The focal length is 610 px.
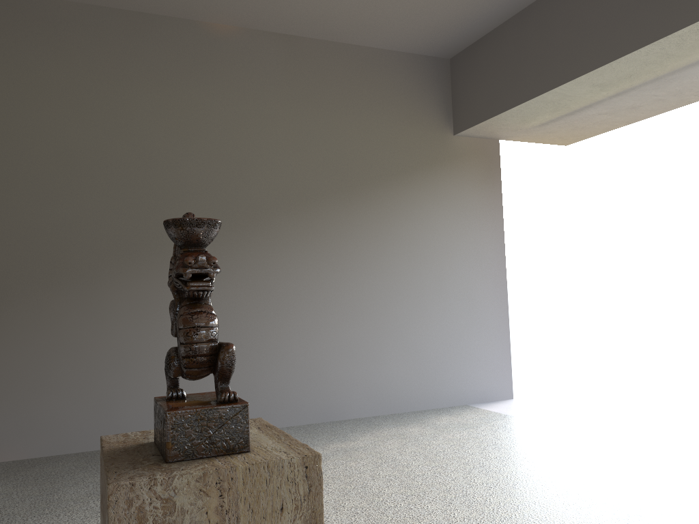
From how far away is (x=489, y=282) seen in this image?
5.30m

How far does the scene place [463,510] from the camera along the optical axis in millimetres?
2595

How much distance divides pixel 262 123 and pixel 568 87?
7.24ft

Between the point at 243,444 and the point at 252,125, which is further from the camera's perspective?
the point at 252,125

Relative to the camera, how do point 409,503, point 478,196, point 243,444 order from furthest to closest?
point 478,196, point 409,503, point 243,444

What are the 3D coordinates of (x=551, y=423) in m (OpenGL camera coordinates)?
(1.42, -1.18, -4.27)

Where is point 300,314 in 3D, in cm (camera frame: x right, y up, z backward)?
(-37, -44, -457)

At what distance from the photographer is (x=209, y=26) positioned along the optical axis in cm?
447

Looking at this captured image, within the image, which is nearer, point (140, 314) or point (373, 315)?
point (140, 314)

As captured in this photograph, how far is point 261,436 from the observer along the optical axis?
1.01m

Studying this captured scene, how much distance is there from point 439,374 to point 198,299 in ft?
14.1

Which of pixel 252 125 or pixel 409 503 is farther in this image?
pixel 252 125

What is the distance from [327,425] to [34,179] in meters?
2.62

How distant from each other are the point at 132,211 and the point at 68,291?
67 centimetres

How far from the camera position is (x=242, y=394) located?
435cm

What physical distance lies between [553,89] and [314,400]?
9.24 ft

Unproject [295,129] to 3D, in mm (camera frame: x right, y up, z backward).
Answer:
(-415, 975, -4683)

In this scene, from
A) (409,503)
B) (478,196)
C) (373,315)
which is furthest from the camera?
(478,196)

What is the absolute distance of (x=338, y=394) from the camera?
4.65 meters

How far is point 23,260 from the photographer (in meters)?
3.86

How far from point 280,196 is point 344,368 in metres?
1.41

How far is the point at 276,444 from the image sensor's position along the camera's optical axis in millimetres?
948

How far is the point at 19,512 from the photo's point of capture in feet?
9.12
